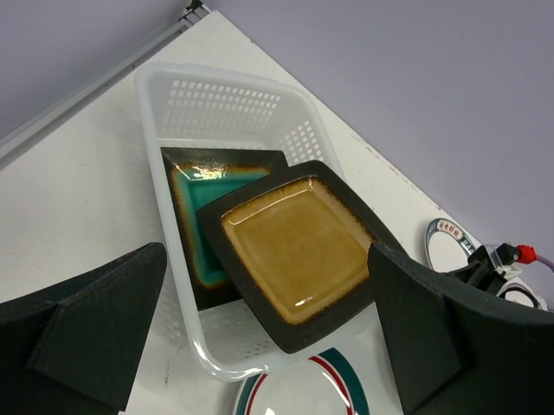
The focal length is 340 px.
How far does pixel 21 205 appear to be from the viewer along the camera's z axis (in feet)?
1.102

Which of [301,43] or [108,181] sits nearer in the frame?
[108,181]

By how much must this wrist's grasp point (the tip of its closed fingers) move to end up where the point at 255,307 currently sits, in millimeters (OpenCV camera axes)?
(-17, 75, 176)

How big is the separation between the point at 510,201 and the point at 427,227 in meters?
0.183

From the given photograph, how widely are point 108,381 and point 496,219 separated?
823mm

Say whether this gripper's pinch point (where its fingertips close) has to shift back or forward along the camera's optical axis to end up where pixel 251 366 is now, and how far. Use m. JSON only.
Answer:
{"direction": "forward", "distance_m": 0.144}

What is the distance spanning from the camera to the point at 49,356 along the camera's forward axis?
0.248 ft

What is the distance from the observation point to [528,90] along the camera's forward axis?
0.526m

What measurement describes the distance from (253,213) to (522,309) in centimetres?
32.7

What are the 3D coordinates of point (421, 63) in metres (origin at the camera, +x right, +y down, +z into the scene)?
(0.238, -0.248, 0.558)

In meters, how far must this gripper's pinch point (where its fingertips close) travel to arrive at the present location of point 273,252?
0.226

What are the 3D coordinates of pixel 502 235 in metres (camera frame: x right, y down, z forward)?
(0.507, 0.053, 0.759)

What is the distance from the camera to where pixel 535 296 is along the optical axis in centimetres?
84.2

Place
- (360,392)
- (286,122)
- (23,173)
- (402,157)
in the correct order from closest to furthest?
(23,173), (360,392), (286,122), (402,157)

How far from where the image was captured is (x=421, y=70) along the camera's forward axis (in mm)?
567

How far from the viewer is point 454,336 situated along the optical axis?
3.04 inches

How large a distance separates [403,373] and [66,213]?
36.6 centimetres

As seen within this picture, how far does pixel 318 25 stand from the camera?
57.9cm

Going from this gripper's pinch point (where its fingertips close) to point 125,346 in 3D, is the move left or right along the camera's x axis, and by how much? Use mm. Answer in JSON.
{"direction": "left", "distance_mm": 46}

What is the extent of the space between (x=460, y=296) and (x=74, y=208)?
38.5cm

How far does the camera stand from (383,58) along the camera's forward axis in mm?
578

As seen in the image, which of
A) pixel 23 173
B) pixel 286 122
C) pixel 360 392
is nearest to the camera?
pixel 23 173

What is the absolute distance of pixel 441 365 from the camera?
8.4cm

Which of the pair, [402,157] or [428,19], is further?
[402,157]

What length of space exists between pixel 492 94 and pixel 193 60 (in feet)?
1.614

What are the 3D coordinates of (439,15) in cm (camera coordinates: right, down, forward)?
(24.0, -29.5, 50.0)

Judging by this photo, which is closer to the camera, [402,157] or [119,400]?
[119,400]
